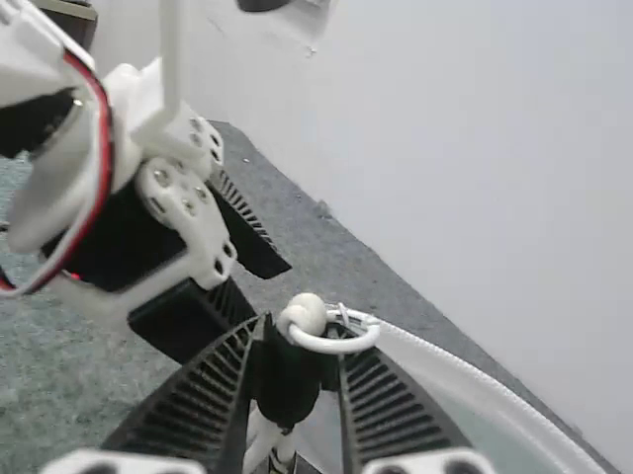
Which sits further from the lens, the plain light wall near (475, 148) or the point at (340, 27)? Answer: point at (340, 27)
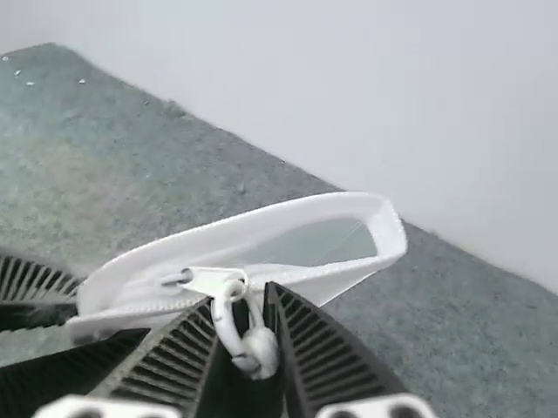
Which sits further from the lens, the point at (171, 125) or the point at (107, 254)? Answer: point at (171, 125)
